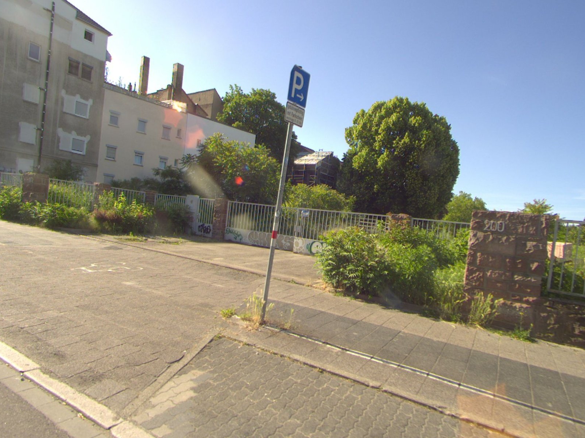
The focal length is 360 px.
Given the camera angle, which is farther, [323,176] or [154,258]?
[323,176]

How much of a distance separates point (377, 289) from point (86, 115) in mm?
40246

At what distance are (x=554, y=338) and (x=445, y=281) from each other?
80.3 inches

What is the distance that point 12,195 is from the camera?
45.3 ft

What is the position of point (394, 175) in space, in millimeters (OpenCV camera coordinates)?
(13124, -5435, 47036)

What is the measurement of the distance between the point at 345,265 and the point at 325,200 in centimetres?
2867

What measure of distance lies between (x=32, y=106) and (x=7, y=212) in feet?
83.8

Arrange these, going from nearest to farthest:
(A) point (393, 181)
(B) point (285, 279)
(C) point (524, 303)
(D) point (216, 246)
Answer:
(C) point (524, 303), (B) point (285, 279), (D) point (216, 246), (A) point (393, 181)

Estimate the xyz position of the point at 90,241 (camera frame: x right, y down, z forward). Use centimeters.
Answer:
(-609, 66, 1073)

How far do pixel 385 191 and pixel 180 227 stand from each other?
36.6 meters

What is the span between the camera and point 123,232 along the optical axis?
44.7 feet

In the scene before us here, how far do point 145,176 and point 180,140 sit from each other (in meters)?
6.33

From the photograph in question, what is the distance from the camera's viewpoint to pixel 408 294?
646 cm

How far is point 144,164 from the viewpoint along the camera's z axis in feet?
139

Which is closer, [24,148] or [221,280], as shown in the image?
[221,280]

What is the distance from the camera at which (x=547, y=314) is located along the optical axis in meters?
5.43

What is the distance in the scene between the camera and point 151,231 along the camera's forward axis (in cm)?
1445

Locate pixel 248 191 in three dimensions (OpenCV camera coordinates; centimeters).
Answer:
(-263, -159, 2124)

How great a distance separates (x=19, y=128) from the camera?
3253 cm

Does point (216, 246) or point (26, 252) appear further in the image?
point (216, 246)

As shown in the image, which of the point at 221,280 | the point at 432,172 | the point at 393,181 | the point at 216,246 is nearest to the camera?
the point at 221,280

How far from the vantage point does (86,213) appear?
41.1 feet

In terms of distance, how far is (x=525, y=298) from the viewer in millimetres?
5571
